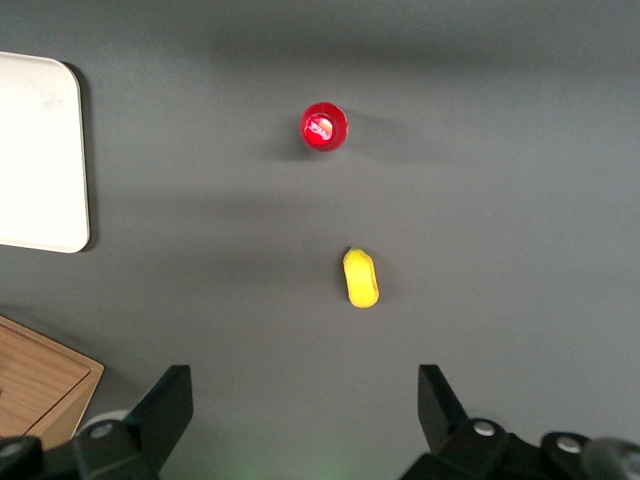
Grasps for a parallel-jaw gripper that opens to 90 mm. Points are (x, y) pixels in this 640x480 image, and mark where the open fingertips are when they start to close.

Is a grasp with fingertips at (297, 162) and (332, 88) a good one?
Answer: Yes

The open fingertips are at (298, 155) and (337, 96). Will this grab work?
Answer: Yes

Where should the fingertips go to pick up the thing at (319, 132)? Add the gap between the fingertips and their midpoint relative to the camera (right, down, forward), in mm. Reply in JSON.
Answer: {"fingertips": [[295, 138], [347, 120]], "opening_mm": 51, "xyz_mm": [-3, -104, 362]}

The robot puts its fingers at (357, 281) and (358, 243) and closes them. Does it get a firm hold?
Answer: No

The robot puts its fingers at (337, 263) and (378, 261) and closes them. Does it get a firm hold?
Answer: Yes

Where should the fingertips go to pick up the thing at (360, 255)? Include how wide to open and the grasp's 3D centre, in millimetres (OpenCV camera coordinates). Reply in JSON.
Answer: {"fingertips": [[339, 278], [381, 271]], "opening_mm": 59, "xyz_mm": [51, 49, 546]}

